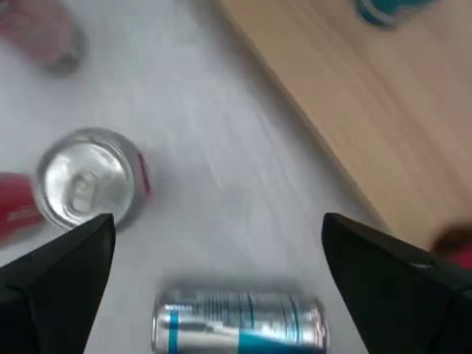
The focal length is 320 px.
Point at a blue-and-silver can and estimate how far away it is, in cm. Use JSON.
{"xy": [239, 322], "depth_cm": 24.7}
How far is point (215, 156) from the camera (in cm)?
29.5
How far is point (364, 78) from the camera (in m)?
0.25
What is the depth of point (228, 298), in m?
0.26
